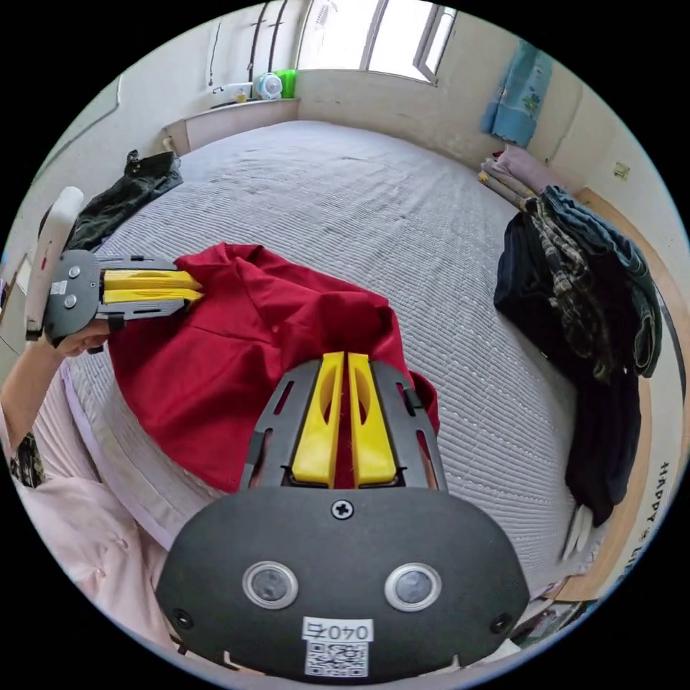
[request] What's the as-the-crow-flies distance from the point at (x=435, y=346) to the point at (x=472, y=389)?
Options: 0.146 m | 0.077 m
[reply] 0.077 m
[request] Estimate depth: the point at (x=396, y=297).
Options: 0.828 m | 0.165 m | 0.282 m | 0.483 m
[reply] 0.282 m
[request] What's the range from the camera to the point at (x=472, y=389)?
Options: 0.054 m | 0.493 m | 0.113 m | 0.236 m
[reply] 0.236 m
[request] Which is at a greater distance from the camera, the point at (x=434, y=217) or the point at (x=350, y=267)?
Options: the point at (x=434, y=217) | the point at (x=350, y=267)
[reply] the point at (x=434, y=217)
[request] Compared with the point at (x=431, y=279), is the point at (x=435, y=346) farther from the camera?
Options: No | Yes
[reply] No
